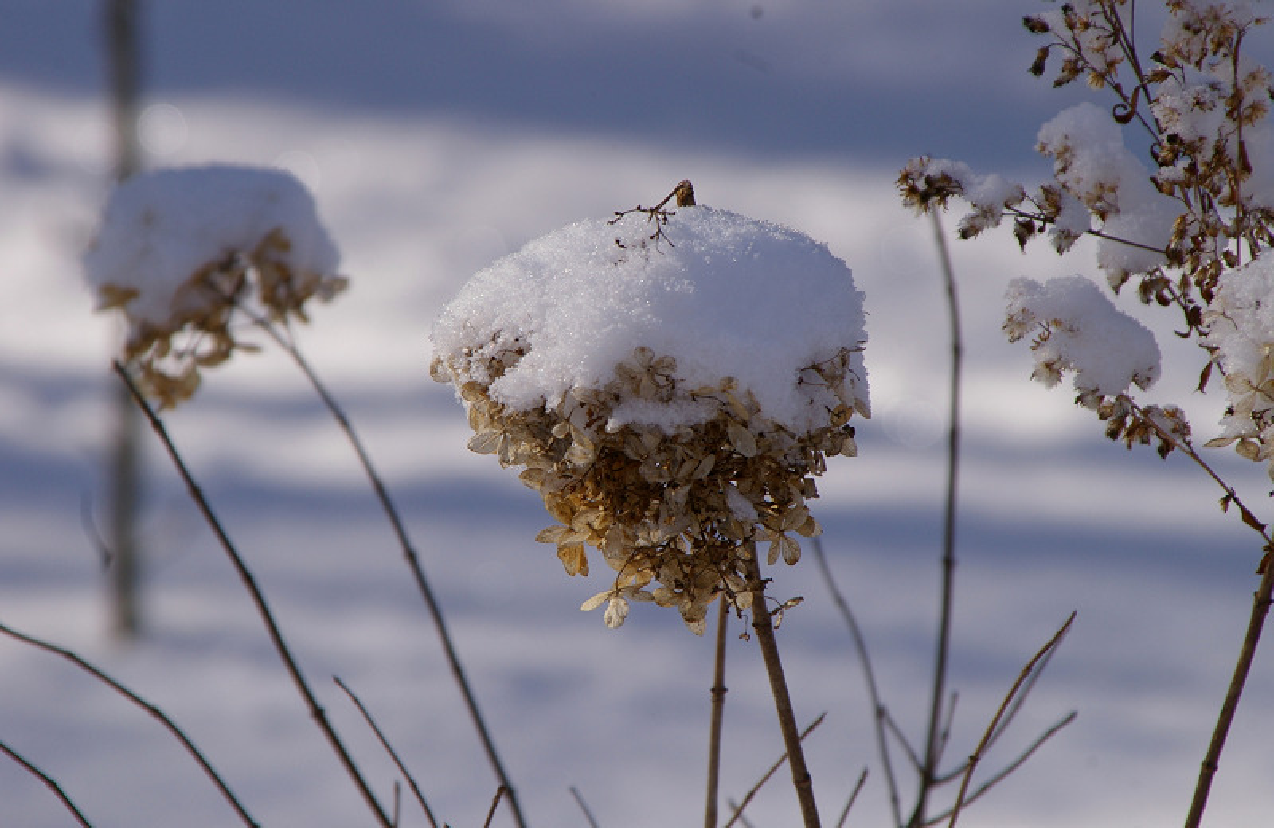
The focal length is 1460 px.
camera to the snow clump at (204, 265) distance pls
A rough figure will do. 18 inches.
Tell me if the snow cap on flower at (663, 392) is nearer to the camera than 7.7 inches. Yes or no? No.
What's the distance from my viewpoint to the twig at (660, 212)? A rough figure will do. 18 inches.
